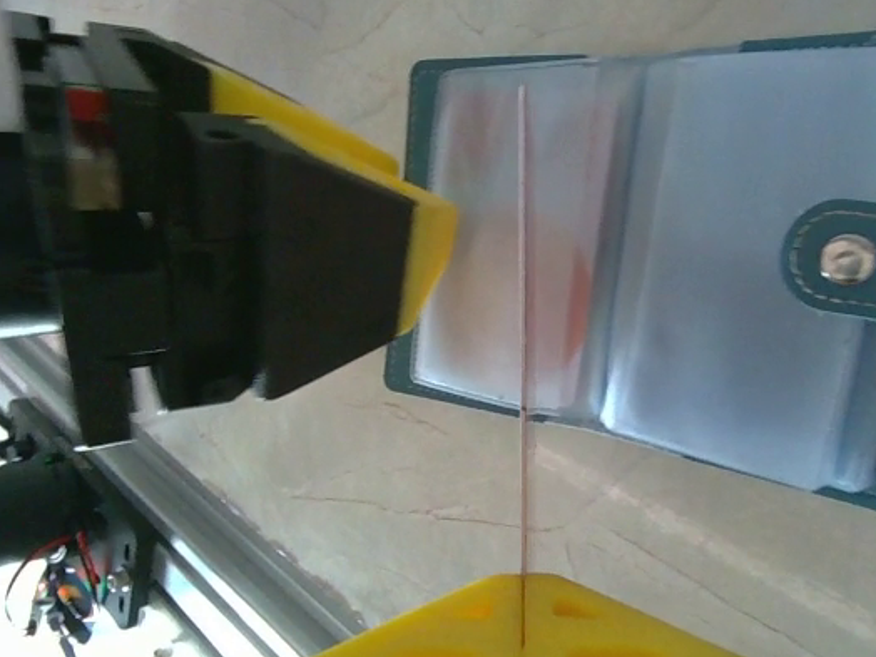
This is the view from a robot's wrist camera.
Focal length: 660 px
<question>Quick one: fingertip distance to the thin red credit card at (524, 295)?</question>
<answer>~0.110 m.</answer>
